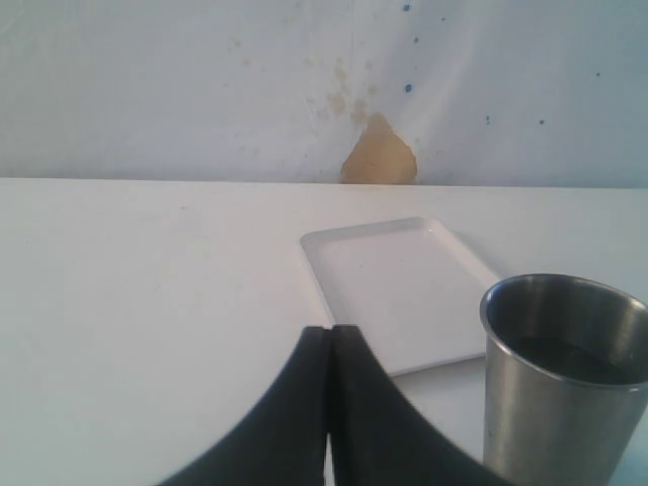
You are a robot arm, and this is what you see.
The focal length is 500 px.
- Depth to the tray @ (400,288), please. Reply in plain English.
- The tray @ (400,288) sits about 0.512 meters away.
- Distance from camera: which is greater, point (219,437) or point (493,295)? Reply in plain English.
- point (219,437)
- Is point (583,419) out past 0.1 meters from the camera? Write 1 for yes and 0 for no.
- 1
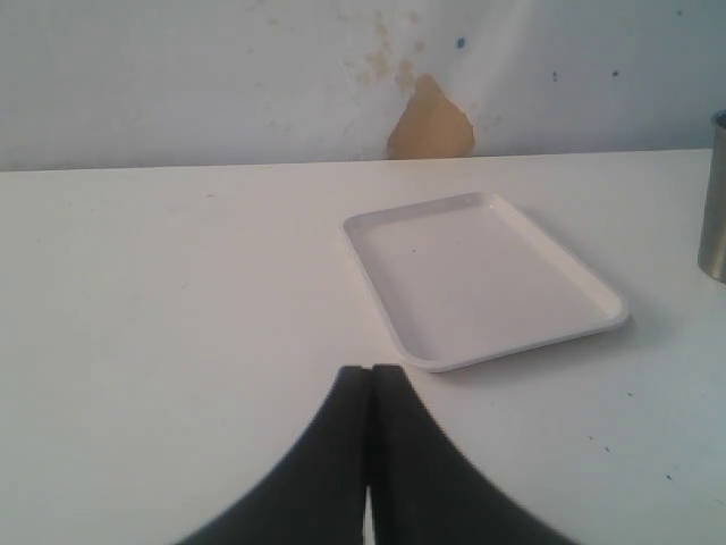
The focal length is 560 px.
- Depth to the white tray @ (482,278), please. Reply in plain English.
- The white tray @ (482,278) sits about 0.489 meters away.
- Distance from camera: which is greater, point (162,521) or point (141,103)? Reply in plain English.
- point (141,103)
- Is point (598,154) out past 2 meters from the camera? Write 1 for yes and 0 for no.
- 0
